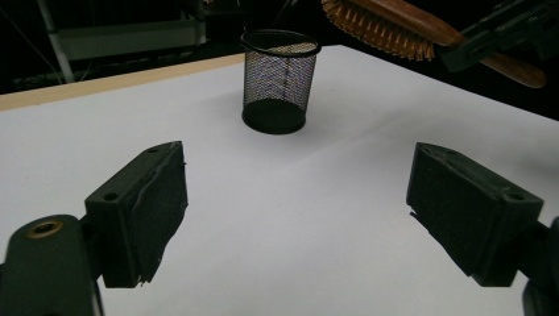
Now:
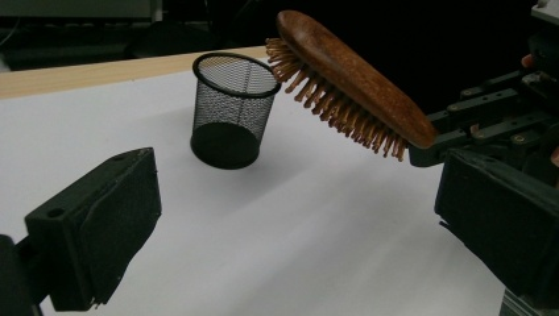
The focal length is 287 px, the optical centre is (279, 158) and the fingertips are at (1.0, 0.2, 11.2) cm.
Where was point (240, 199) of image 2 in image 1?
[291, 158]
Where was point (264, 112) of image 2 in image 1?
[308, 74]
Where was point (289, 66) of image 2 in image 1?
[333, 5]
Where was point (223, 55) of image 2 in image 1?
[266, 32]
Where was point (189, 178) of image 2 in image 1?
[242, 145]
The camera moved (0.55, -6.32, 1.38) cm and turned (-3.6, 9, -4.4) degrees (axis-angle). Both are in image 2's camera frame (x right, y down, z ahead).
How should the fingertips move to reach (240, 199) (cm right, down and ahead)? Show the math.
Match in image 1: (291, 158)
Lens distortion: small
Corrected for the turn = (291, 158) rotated by (3.6, -9, 4.4) degrees = (246, 139)
Shift in y = 139 - 199 = -60 px
Pixels from centre = 139 - 158 = -19 px
Depth = (focal length * move down - pixels from centre * move ahead) / shift = (287 * (-6.32) - (-19) * 1.38) / (-60) = (-1813.84 - (-26.22)) / (-60) = -1787.62 / (-60) = 29.8 cm
Right of the camera = (x - centre x) * depth / focal length = (240 - 279) * 29.8 / 287 = -4.0 cm
Down from the camera = (y - centre y) * depth / focal length = (199 - 158) * 29.8 / 287 = 4.3 cm
Offset = (right, down, depth) - fingertips = (-4.0, 4.3, 29.8) - (1.0, 0.2, 11.2) = (-5.0, 4.1, 18.6) cm
Between the fingers? no
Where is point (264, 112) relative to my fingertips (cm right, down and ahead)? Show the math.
Match in image 1: (308, 74)
Lens distortion: small
Corrected for the turn = (308, 74) rotated by (3.6, -9, 4.4) degrees = (270, 55)
Shift in y = 55 - 112 = -57 px
Pixels from centre = 55 - 158 = -103 px
Depth = (focal length * move down - pixels from centre * move ahead) / shift = (287 * (-6.32) - (-103) * 1.38) / (-57) = (-1813.84 - (-142.14)) / (-57) = -1671.7 / (-57) = 29.3 cm
Right of the camera = (x - centre x) * depth / focal length = (264 - 279) * 29.3 / 287 = -1.5 cm
Down from the camera = (y - centre y) * depth / focal length = (112 - 158) * 29.3 / 287 = -4.7 cm
Offset = (right, down, depth) - fingertips = (-1.5, -4.7, 29.3) - (1.0, 0.2, 11.2) = (-2.5, -4.9, 18.1) cm
Between the fingers? no
